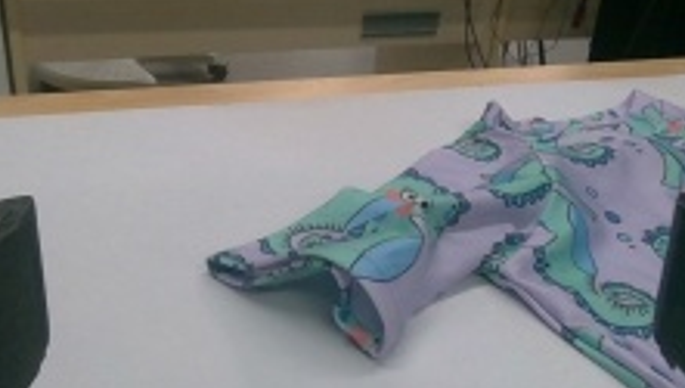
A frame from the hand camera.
Q: Compute the norm of the vector from point x=584, y=228 to point x=227, y=383. I need it in centimeters.
A: 18.6 cm.
Q: depth check: point x=460, y=82 beyond point x=271, y=358? True or false?
A: True.
Q: Looking at this photo, what's the depth of point x=69, y=79? I need it in centimeters.
A: 187.5 cm.
Q: Let me know the depth of point x=587, y=383. I need it in centimeters.
A: 24.6 cm.
Q: Please report how much more distance separates the camera from point x=218, y=225 than from point x=227, y=383. I need it in centimeters.
A: 8.7 cm.
Q: Could you check if point x=584, y=228 is closer to the camera than 72 cm? True or false?
A: True.
Q: Straight-line distance, point x=69, y=79 to point x=218, y=225? I need it in centimeters.
A: 176.1 cm.
